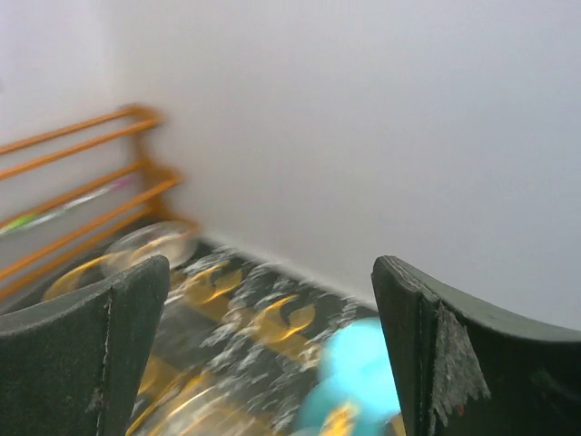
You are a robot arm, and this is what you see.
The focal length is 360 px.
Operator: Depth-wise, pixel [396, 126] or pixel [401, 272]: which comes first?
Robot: pixel [401, 272]
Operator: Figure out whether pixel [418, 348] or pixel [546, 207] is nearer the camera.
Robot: pixel [418, 348]
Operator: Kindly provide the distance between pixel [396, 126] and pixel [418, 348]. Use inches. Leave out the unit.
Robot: 21.1
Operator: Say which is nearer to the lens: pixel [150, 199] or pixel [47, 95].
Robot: pixel [47, 95]
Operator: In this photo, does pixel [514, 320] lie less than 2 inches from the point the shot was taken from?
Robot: No
